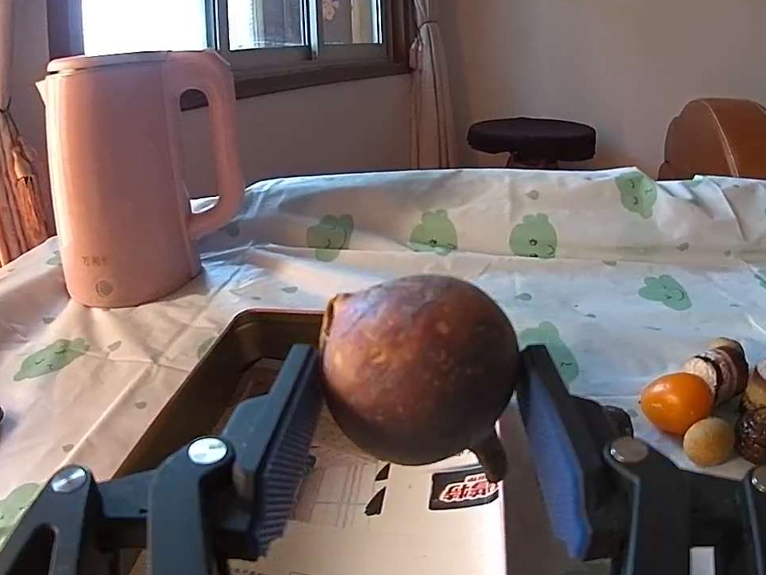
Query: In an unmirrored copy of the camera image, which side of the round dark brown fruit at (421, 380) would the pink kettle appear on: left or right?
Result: Left.
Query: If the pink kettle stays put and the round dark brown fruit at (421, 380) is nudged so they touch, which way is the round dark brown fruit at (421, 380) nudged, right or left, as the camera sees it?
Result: Left.
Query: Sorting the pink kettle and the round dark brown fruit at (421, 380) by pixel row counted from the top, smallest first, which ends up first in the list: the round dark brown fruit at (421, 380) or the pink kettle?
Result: The pink kettle.
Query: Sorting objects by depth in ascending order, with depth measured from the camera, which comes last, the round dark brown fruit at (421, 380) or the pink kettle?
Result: The pink kettle.
